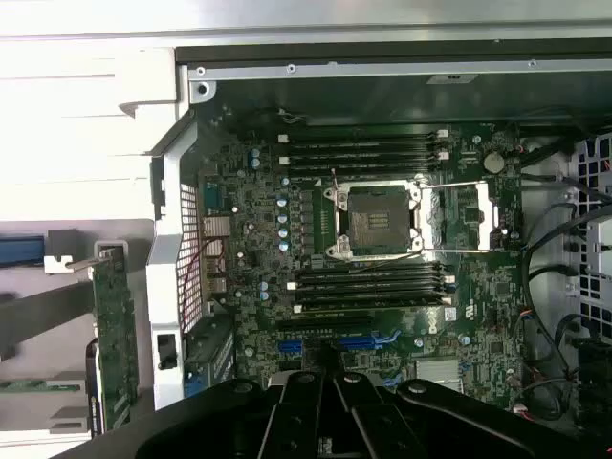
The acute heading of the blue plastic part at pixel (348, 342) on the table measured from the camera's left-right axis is 0°.
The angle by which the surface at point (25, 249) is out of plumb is 1°.
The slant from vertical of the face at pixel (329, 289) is 87°.
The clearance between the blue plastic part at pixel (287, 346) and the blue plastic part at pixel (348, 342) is 4 centimetres.
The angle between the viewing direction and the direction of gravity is 1°.
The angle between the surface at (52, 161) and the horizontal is 0°.
